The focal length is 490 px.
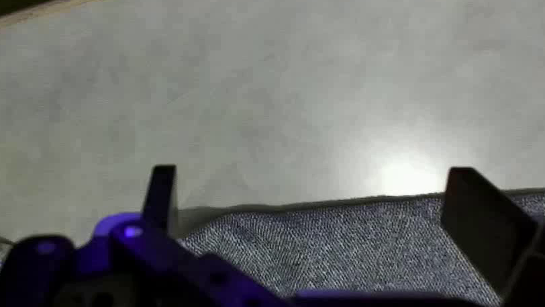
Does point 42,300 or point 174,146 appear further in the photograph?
point 174,146

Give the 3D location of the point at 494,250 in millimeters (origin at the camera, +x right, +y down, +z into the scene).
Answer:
(59, 26, 141)

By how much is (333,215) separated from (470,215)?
1.155 feet

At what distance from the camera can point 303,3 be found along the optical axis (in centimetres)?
46.4

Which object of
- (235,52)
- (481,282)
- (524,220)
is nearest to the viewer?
(524,220)

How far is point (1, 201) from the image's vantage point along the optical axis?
0.504 metres

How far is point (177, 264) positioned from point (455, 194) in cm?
10.0

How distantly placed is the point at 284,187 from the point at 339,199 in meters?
0.058

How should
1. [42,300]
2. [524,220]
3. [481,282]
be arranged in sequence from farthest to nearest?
[481,282] > [524,220] > [42,300]

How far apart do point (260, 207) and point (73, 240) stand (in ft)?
0.674

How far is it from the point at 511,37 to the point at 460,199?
0.381 m

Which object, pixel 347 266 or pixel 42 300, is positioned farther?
pixel 347 266

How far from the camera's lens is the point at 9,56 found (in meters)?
0.466

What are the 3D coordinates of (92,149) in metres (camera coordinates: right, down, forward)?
(-0.186, -0.004, 0.492)

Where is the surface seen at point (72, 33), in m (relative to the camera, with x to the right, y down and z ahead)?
(-0.197, -0.118, 0.463)

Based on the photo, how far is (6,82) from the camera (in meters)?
0.472

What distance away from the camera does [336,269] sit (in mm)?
514

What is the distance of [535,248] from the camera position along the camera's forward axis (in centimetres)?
11.3

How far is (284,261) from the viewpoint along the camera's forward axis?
50.8 cm

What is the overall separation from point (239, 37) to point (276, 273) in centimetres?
24.0

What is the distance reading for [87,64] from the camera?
1.545 ft

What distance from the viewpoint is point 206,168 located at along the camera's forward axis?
0.501 meters
